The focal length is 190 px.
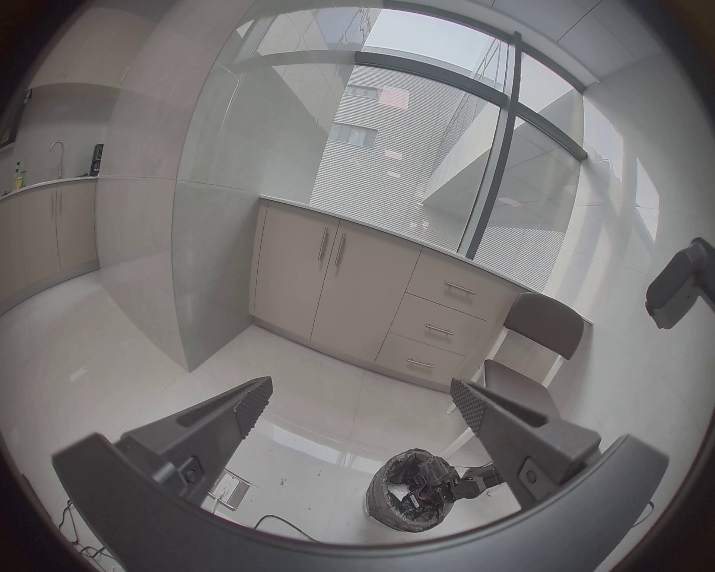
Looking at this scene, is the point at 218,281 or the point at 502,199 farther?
the point at 502,199

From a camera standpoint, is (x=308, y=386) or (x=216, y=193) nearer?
(x=216, y=193)

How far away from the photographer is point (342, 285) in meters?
0.902

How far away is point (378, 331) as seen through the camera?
946mm

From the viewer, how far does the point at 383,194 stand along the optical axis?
1237 mm

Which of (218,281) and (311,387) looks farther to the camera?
(311,387)

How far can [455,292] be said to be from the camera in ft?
2.665

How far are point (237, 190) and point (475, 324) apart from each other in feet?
4.036

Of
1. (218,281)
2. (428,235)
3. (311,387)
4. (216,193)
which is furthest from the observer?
(428,235)

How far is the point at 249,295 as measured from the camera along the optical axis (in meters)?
1.022

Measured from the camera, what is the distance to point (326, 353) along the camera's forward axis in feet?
3.684

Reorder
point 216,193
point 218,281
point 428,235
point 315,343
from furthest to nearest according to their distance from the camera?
point 428,235 → point 315,343 → point 218,281 → point 216,193

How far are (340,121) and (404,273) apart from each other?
1.214m

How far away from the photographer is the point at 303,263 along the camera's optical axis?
90.1 centimetres

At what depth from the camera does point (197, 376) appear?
0.673m

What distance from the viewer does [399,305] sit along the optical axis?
0.883 metres

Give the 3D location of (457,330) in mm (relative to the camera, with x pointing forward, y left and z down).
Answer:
(869, -495, 215)

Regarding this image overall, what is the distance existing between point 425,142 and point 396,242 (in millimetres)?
877

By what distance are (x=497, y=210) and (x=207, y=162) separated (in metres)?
1.561

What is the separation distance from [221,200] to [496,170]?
4.985ft

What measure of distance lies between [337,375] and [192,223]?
97.0 centimetres

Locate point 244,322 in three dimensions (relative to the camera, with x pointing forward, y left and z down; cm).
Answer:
(104.4, 67.1, 21.5)

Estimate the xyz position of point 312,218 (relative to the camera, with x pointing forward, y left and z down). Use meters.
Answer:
(0.826, 0.197, -0.306)
